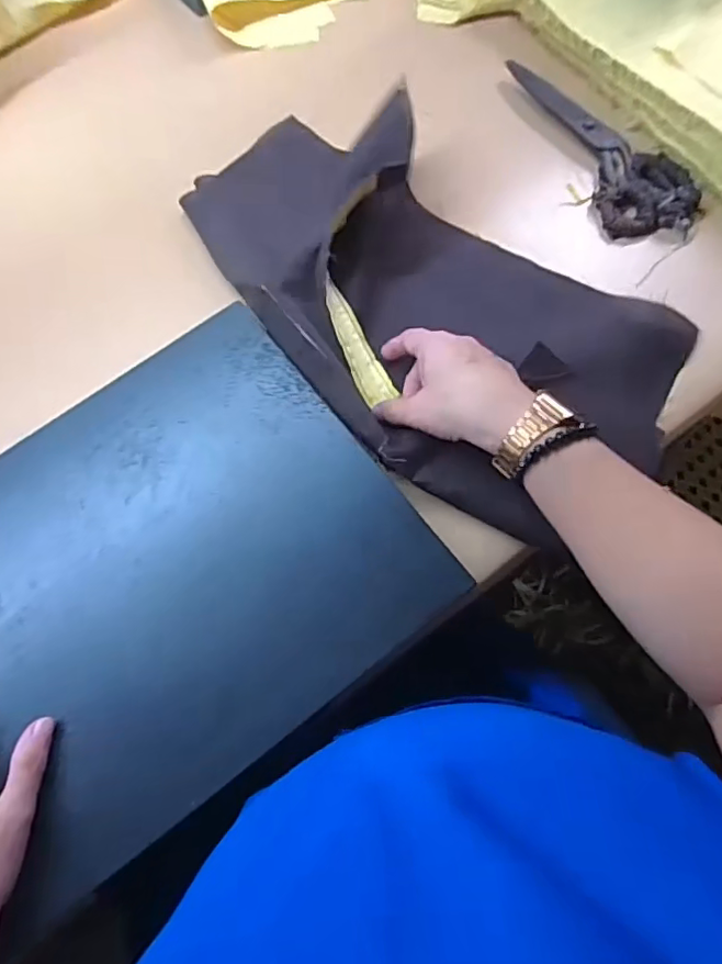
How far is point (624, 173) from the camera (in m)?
0.55
